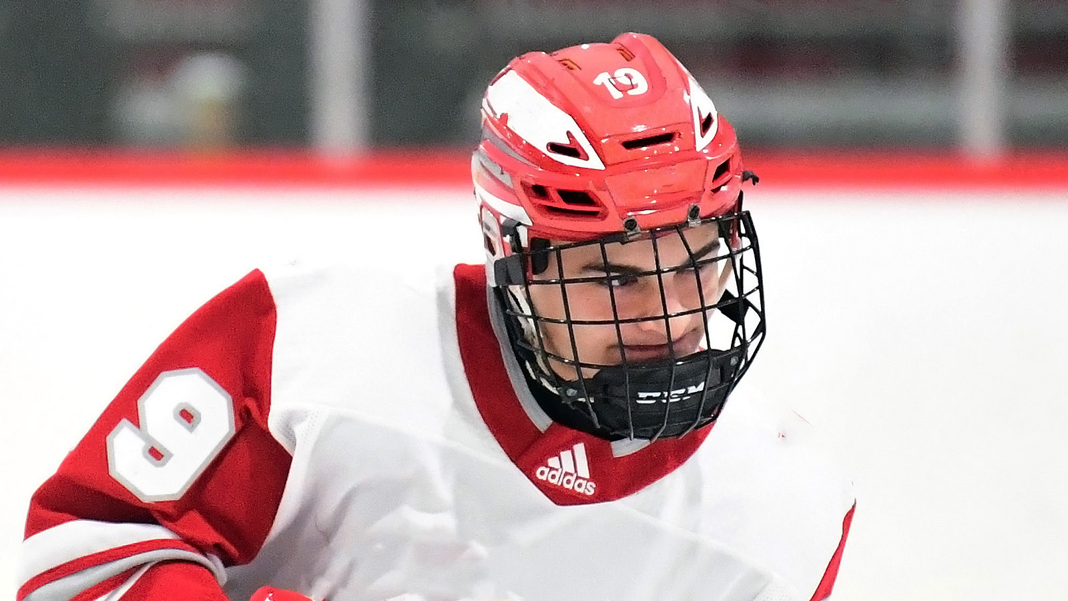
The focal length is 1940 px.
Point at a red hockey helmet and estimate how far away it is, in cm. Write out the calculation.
Location: (603, 193)
Edges: (575, 46), (665, 434)
Size in pixels = √((665 - 575)² + (434 - 46)²) = 398 px
True size ≈ 30.3 cm
Distance = focal length × true size / size in pixels = 1940 × 30.3 / 398 = 147.7 cm
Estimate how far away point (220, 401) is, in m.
1.47
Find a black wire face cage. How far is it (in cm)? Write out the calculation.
Location: (639, 322)
Edges: (510, 335), (763, 309)
Size in pixels = √((763 - 510)² + (335 - 309)²) = 254 px
True size ≈ 19.3 cm
Distance = focal length × true size / size in pixels = 1940 × 19.3 / 254 = 147.4 cm
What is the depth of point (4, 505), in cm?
190.7
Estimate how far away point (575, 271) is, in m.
1.48
